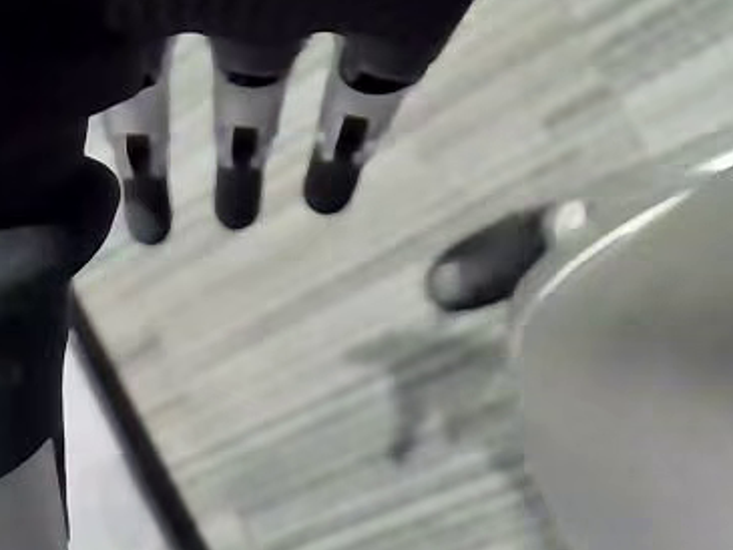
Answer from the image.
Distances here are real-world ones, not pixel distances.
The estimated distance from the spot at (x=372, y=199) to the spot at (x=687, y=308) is 18.4 inches.
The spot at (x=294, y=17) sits 3.0 inches from the camera.
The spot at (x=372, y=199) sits 22.7 inches from the camera.
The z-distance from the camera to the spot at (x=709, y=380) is 4.2 inches.
